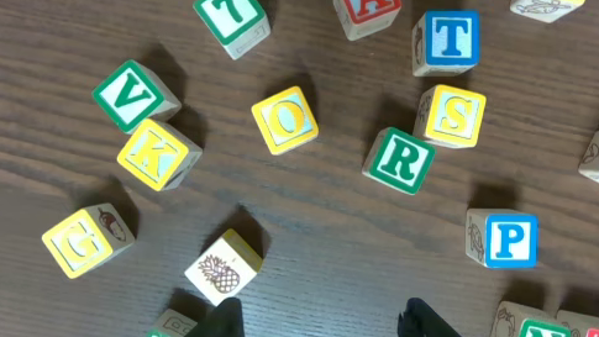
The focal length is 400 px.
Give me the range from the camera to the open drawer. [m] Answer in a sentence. I don't see the open drawer anywhere in the frame.
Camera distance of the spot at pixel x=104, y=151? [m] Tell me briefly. Its depth is about 0.256 metres.
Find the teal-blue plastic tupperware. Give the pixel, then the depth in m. I can't spot any teal-blue plastic tupperware.
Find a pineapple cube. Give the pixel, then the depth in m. x=224, y=266, 0.225 metres
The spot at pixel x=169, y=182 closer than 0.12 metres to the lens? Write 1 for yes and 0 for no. 0
